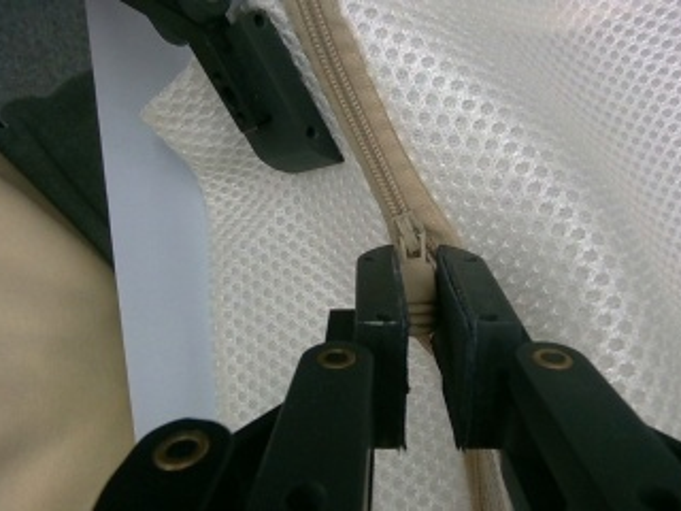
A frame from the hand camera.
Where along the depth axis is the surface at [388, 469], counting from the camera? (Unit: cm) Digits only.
10

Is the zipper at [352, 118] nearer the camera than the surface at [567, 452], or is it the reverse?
surface at [567, 452]

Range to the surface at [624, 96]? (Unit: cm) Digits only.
15

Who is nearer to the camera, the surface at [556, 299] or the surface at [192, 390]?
surface at [556, 299]

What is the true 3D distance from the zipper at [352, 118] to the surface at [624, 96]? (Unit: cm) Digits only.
11

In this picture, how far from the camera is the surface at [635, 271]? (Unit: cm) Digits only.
10

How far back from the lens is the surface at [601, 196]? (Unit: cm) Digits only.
11

